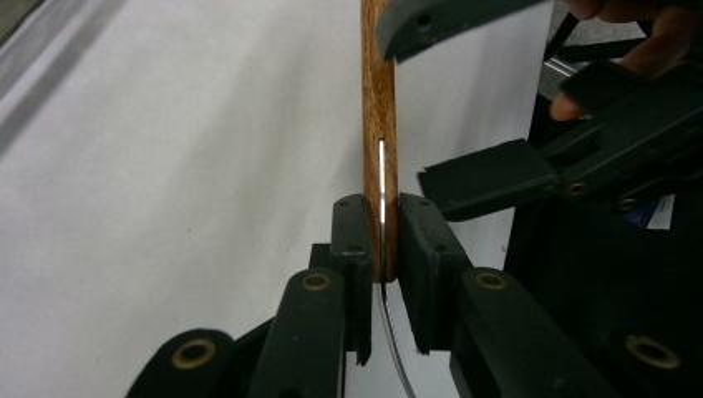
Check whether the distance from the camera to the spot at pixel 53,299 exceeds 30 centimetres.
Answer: No.
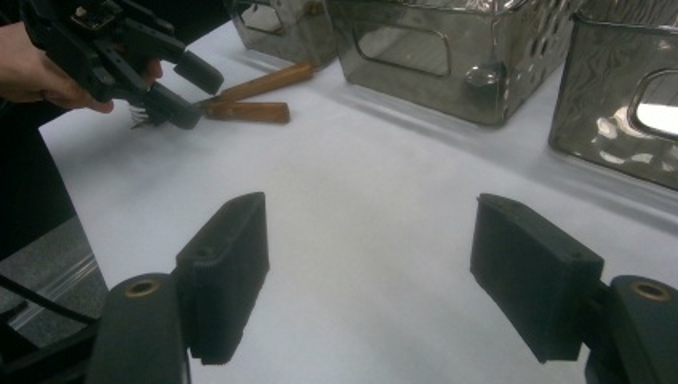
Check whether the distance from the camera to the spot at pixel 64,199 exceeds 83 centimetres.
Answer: Yes.
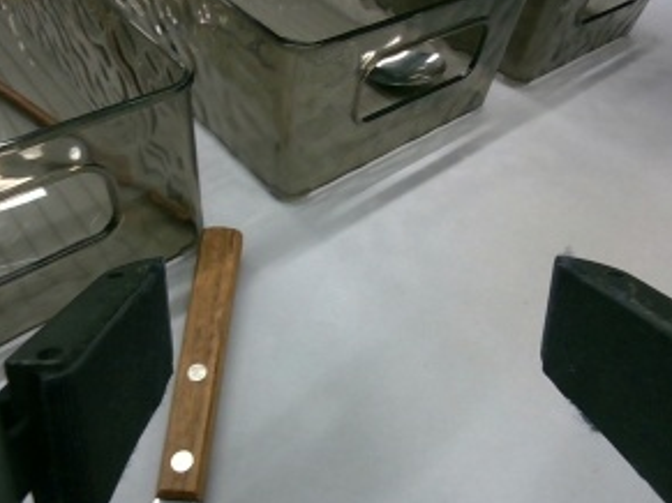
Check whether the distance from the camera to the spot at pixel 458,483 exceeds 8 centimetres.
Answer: Yes.
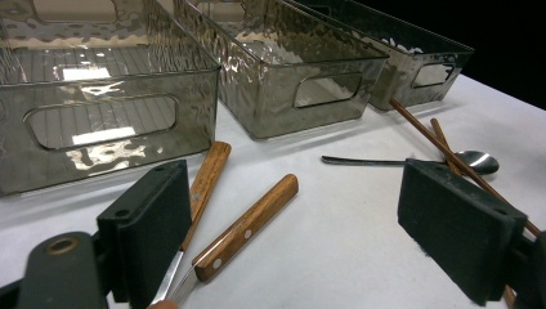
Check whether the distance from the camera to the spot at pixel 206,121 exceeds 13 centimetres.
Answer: Yes.
